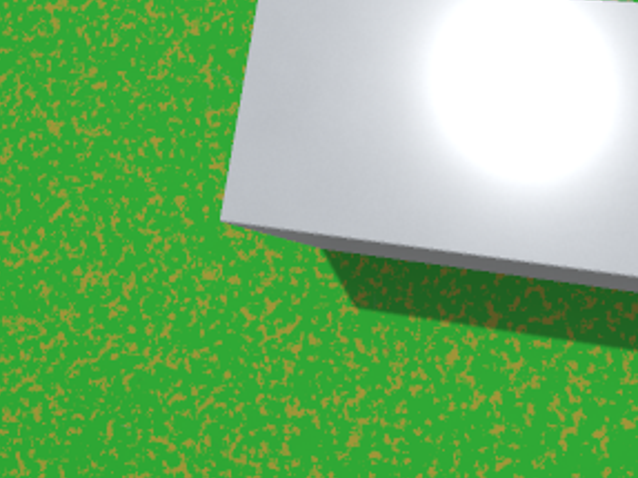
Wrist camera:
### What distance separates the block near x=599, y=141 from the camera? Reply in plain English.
Close to 6.9 inches.

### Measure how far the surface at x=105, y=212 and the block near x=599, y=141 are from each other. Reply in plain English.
Best guess: 6.4 inches.

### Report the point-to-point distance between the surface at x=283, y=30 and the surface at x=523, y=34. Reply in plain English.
About 2.2 inches, straight-line.

